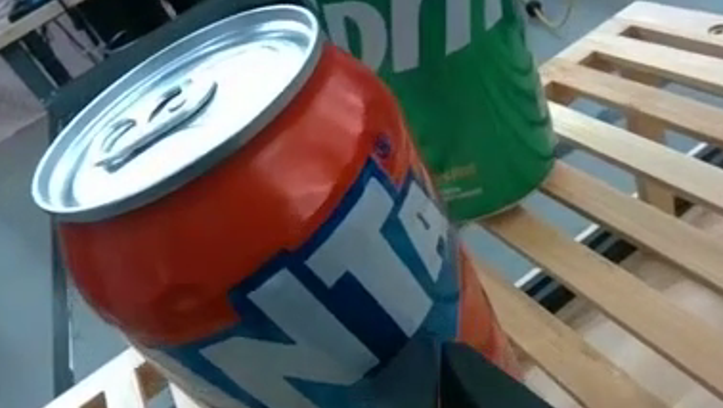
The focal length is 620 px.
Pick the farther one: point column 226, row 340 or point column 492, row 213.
Point column 492, row 213.
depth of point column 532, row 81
0.215 metres.
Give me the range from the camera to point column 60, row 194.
0.102 metres.
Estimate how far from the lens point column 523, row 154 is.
0.221 metres.
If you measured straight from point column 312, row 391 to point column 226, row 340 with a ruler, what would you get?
0.018 metres.
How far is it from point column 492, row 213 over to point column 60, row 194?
0.159 metres.
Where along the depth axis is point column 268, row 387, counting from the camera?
0.104 metres.
